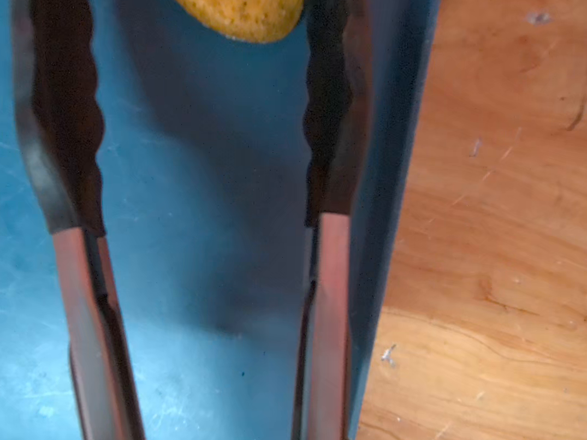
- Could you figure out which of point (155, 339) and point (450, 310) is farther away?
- point (450, 310)
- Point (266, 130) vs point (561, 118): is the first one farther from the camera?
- no
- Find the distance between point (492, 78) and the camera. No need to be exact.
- about 14 cm
